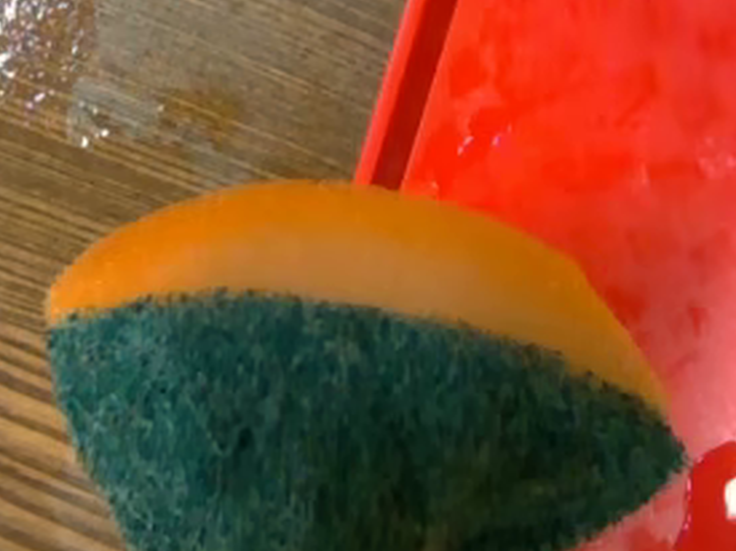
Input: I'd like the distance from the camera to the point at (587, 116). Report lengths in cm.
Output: about 21.8 cm
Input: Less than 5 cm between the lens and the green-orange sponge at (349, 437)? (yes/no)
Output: no
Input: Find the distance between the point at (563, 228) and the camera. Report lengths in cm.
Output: about 22.2 cm
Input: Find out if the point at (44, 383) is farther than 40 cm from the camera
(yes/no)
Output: no
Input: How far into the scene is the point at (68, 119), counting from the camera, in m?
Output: about 0.202 m
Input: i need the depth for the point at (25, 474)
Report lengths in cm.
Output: about 21.6 cm
